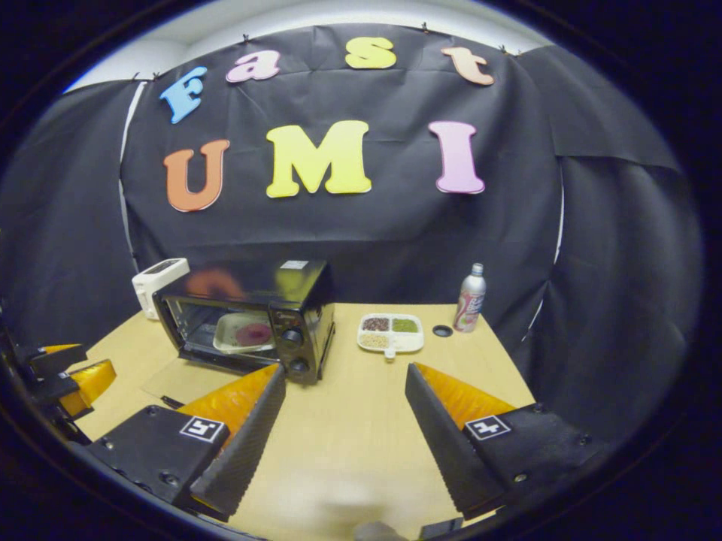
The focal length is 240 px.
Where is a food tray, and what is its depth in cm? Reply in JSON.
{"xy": [404, 340], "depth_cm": 51.7}
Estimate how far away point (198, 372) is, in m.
0.42
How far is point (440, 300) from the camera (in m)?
0.78
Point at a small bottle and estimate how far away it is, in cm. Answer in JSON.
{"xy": [474, 284], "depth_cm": 50.1}
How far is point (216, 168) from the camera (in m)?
0.68
